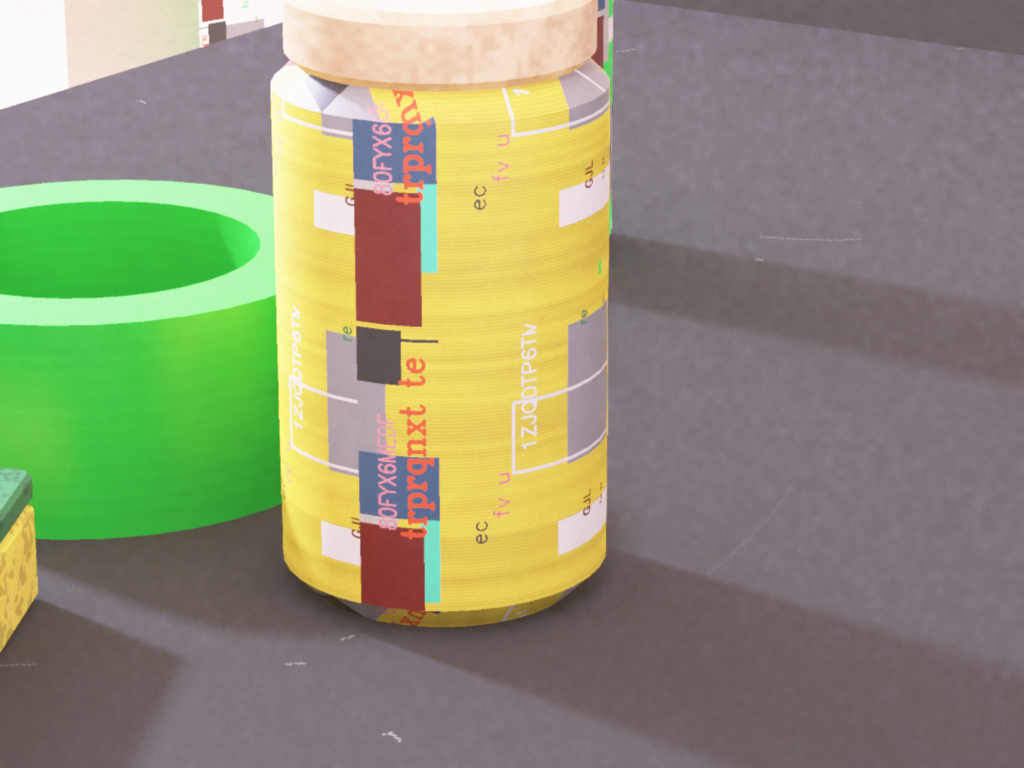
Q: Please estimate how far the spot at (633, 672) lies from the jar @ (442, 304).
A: 0.080 m.
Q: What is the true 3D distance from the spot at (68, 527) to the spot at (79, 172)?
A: 0.296 m.
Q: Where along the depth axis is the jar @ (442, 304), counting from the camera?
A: 0.619 m.
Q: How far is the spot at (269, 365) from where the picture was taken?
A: 0.699 m.
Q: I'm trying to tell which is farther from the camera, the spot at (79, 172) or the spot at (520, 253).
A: The spot at (79, 172).
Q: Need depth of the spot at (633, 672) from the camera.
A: 0.627 m.
